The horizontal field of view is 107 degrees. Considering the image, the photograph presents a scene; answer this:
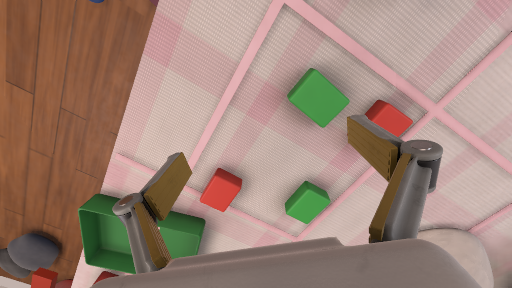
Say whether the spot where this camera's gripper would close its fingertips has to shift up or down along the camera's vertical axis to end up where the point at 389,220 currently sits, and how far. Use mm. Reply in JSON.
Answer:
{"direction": "down", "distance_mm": 25}

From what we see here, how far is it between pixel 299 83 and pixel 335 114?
0.251 feet

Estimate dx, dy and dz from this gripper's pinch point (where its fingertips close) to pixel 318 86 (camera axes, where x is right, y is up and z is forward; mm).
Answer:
(88, 89, 119)

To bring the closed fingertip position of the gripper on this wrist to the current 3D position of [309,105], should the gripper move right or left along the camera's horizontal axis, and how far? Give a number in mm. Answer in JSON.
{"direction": "right", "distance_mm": 78}

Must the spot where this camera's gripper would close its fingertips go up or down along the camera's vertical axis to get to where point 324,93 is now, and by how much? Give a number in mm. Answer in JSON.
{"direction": "up", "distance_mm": 80}

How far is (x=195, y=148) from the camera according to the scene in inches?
14.94

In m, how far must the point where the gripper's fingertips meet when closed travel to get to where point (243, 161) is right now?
0.226

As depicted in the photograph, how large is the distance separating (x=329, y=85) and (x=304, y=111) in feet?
0.172

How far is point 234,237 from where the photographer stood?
493 millimetres

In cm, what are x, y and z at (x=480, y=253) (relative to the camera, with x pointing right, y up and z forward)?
(52.1, -25.4, 44.7)

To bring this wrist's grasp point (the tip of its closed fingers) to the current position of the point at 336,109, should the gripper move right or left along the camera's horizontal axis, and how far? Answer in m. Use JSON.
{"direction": "right", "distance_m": 0.121}

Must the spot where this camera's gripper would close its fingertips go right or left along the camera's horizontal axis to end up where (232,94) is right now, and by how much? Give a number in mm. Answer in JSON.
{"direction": "left", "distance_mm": 47}

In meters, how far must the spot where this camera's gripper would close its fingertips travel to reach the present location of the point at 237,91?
0.189

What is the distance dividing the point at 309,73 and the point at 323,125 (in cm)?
8.6

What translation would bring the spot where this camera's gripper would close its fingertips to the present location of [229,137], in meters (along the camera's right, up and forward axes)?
(-0.058, 0.015, 0.199)

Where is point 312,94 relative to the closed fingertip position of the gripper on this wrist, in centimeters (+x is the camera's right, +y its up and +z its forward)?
(8.0, 7.9, 12.5)

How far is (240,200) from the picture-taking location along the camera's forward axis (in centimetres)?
43.9

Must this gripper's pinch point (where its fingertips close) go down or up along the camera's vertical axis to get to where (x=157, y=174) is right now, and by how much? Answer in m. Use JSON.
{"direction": "down", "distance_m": 0.020}

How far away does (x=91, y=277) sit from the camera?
1.948ft

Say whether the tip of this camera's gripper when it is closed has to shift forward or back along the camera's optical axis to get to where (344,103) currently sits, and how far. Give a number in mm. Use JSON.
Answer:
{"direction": "forward", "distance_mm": 129}
